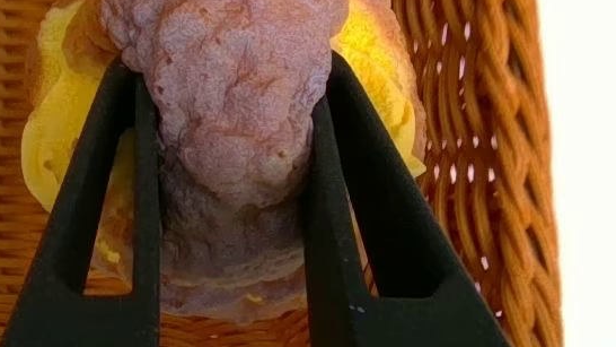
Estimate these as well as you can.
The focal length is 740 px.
How far back from the bun @ column 225, row 70 is pixel column 8, row 213 along the optical axis (millimetres)? Answer: About 103 mm
Which is nearer in depth, pixel column 1, row 114 or pixel column 148, row 126? Answer: Pixel column 148, row 126
For pixel column 510, row 153 and pixel column 203, row 69, which is farther from the camera? Answer: Pixel column 510, row 153
what depth is pixel column 486, row 257 at
Use millimetres. Answer: About 178 mm
How far from the camera would you say pixel column 262, row 113 is (millimetres)? Answer: About 113 mm
